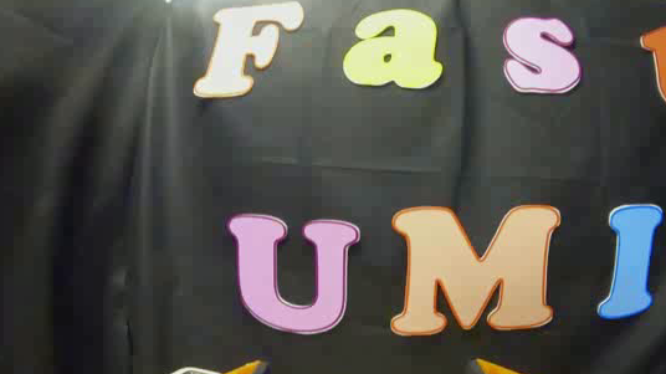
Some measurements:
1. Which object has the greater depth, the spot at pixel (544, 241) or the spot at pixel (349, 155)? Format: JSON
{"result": "spot at pixel (349, 155)"}
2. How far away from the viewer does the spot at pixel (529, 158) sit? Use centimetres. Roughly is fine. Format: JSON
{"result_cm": 76}
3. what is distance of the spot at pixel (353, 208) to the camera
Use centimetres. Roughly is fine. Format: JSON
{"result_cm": 83}
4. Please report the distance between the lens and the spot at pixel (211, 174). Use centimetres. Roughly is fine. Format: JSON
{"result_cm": 92}
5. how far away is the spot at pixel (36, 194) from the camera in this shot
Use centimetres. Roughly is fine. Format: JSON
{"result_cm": 70}
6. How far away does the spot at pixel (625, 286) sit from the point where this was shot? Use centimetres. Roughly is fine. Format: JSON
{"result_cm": 66}
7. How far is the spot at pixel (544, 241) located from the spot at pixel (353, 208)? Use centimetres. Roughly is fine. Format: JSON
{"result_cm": 41}
